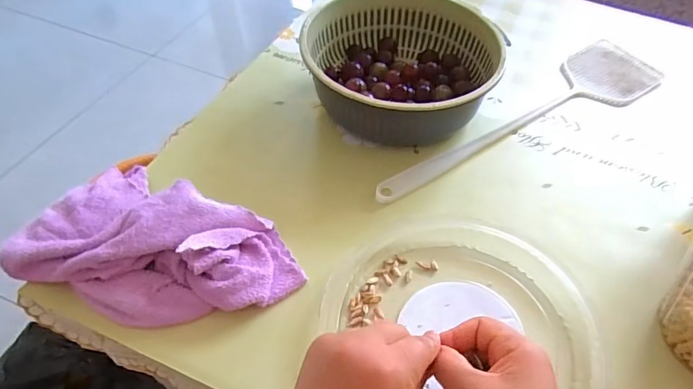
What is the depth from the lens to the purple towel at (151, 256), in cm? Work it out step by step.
Edge pixels: (0, 256), (306, 278)
True size parallel to the image plane ≈ 26.5 cm
Size in the image = sqrt((306 - 0)^2 + (278 - 256)^2) = 307 px
Focal length ≈ 460 px
Depth = focal length * true size / size in the image = 460 * 26.5 / 307 = 39.7 cm
